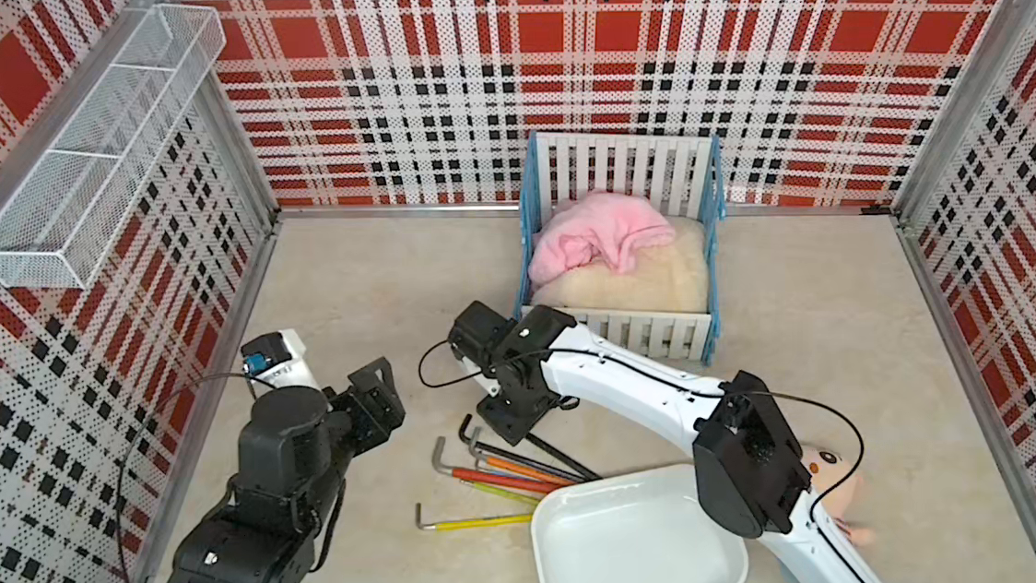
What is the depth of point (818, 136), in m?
1.175
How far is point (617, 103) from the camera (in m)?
1.128
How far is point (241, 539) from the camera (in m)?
0.498
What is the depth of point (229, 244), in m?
1.166
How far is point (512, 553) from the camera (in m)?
0.854
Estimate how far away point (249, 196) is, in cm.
119.6
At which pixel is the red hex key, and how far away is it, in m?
(440, 444), 0.942 m
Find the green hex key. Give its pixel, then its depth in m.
(480, 487), 0.909 m
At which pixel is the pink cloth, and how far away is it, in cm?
(606, 231), 98.3 cm
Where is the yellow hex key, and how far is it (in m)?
(500, 519), 0.874 m
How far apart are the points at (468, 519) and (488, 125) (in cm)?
63.8
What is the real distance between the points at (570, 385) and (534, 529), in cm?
24.2
